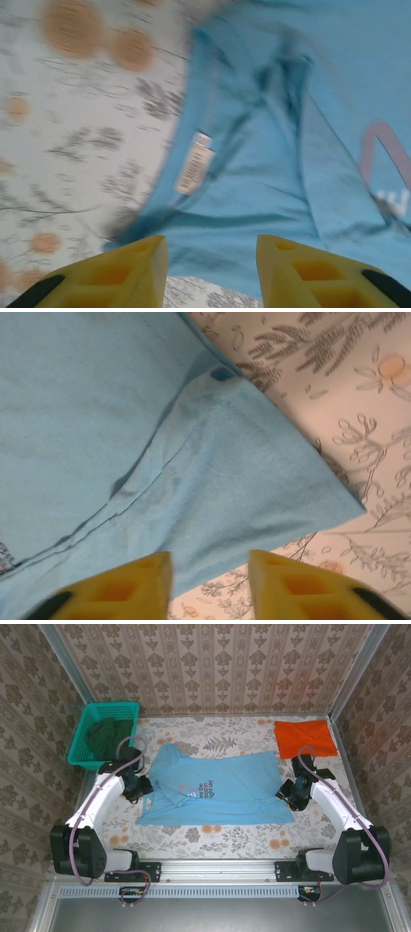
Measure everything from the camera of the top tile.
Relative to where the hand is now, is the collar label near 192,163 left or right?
left
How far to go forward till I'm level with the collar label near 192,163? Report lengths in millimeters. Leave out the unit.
104
